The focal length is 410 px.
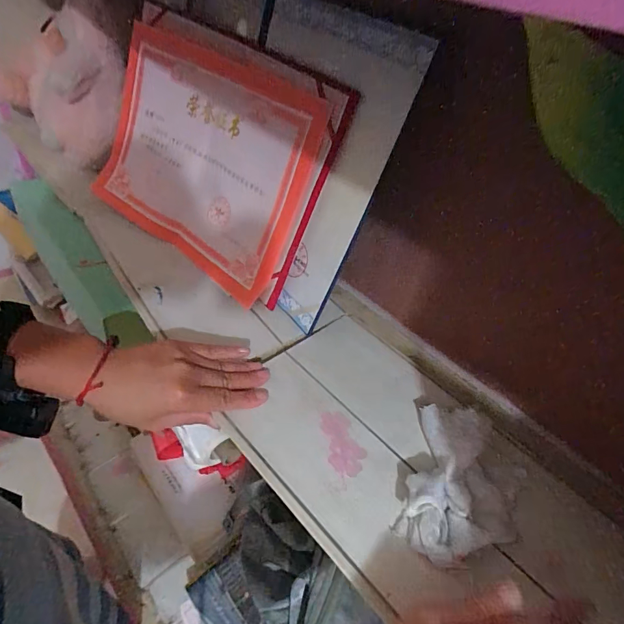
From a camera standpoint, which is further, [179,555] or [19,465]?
[19,465]

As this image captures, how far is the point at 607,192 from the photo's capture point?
1.285ft

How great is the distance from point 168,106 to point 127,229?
0.543 feet

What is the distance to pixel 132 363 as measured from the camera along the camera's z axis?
341mm

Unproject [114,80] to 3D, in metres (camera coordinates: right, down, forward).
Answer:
(-0.265, -0.310, 0.552)

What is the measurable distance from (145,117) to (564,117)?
469mm

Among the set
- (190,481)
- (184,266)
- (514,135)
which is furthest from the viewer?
(190,481)

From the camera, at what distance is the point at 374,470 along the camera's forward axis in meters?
0.353

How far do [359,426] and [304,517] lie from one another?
0.319 ft

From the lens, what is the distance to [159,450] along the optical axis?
57.4 centimetres

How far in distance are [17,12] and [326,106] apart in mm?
563

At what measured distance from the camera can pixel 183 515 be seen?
57.1 cm

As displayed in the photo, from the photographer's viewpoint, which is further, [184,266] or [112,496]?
[112,496]

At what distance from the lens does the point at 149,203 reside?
1.793 ft

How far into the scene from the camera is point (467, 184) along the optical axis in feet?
1.277

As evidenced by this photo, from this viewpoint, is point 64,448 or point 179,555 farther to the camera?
point 64,448

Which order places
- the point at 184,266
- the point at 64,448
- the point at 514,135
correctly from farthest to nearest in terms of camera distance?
the point at 64,448 > the point at 184,266 > the point at 514,135

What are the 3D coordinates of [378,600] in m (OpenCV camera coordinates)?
(0.046, 0.201, 0.287)

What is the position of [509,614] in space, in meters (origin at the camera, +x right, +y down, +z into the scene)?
(0.114, 0.175, 0.239)

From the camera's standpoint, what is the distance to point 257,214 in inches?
18.30

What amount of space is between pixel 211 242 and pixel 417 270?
25.5 cm

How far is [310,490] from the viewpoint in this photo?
1.091 ft

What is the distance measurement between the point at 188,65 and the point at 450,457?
49.7 centimetres
